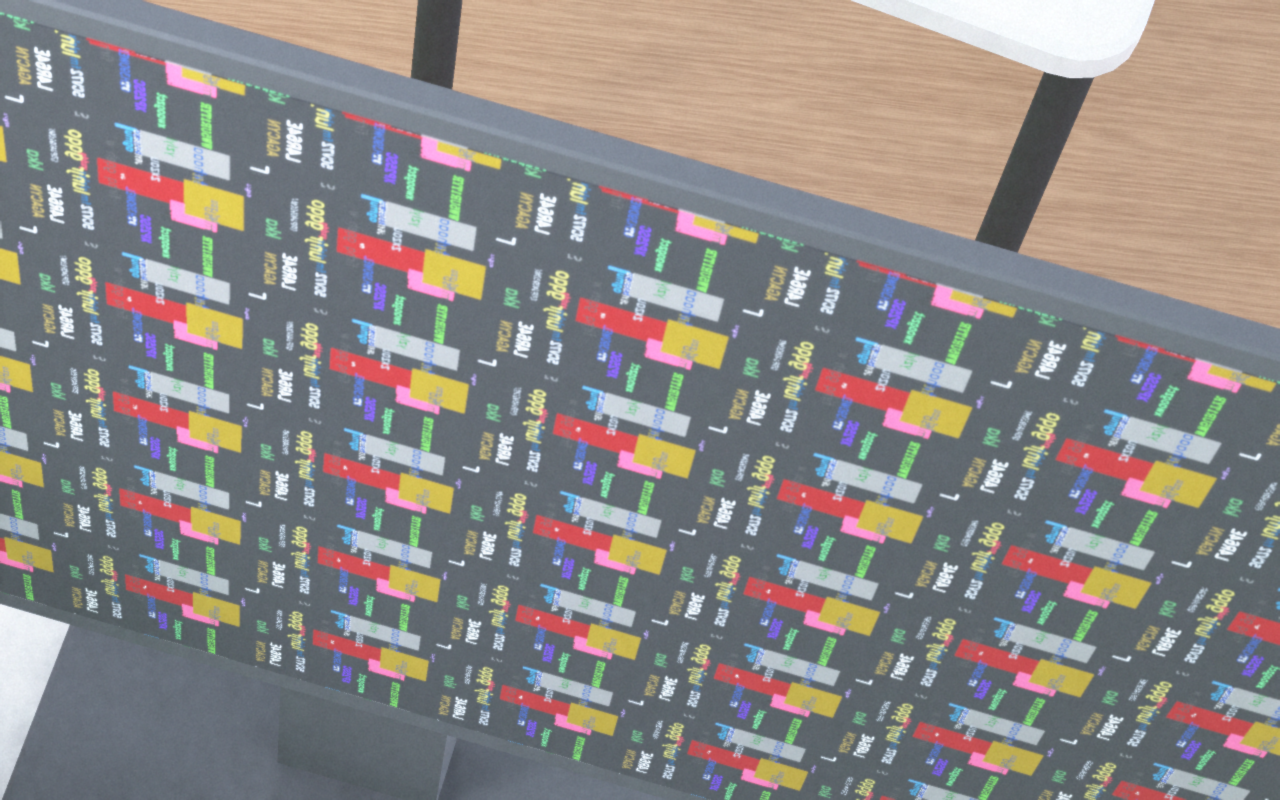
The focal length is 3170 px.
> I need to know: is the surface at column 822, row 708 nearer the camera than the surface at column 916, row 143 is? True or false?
true
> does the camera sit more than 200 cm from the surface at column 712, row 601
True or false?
false
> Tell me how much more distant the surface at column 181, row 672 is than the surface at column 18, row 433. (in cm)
20.4 cm
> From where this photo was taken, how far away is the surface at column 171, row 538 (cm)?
90.2 cm
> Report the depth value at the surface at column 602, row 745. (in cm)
95.0 cm
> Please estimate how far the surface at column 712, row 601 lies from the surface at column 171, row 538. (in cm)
16.3 cm
